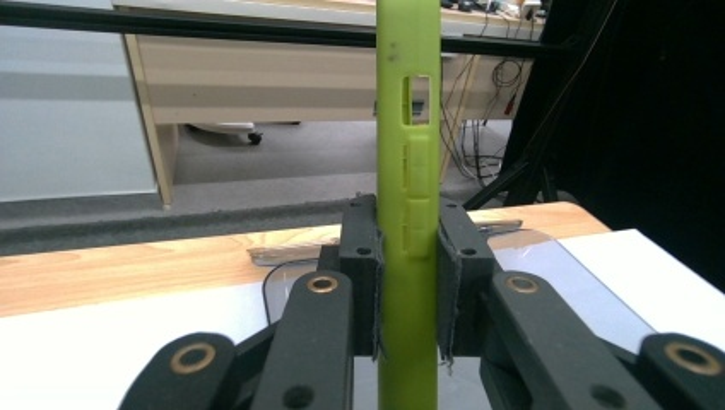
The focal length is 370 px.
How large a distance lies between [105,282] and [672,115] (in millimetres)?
1488

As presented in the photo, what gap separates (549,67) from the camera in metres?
1.208

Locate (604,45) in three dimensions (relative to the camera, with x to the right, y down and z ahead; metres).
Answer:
(0.755, -0.495, 1.144)

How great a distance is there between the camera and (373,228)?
9.1 cm

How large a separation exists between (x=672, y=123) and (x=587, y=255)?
103.2 centimetres

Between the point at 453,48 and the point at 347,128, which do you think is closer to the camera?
the point at 453,48

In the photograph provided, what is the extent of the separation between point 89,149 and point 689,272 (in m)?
1.505

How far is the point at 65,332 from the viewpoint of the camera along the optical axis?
11.10 inches

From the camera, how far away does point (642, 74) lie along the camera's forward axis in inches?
47.79

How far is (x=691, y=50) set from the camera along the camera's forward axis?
1.076 m

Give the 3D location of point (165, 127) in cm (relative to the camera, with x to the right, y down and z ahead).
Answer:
(-77.3, -30.1, 144.4)

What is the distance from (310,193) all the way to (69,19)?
0.981 meters

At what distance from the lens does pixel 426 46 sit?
86 mm

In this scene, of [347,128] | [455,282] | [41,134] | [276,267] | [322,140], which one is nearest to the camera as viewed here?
[455,282]

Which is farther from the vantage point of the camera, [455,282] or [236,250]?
[236,250]

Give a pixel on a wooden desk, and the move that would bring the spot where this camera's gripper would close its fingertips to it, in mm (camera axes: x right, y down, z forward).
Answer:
(257,77), offset (-366, -436, 1141)

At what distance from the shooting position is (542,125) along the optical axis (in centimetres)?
129.9

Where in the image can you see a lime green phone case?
[409, 222]

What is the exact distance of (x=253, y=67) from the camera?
1.228m
